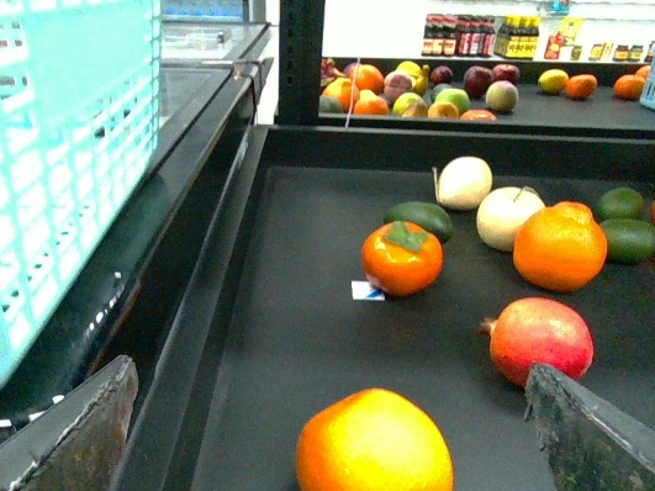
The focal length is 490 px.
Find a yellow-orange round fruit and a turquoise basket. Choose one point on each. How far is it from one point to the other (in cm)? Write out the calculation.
Yellow-orange round fruit: pixel (374, 454), depth ~ 28.5 cm
Turquoise basket: pixel (5, 157), depth ~ 18.3 cm
Difference across the image ~ 21.6 cm
Depth difference = 28.5 - 18.3 = 10.2 cm
Straight-line distance = sqrt(difference across the image**2 + depth difference**2) = sqrt(21.6**2 + 10.2**2) = 23.9 cm
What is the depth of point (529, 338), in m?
0.408
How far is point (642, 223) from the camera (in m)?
0.637
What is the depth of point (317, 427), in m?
0.322
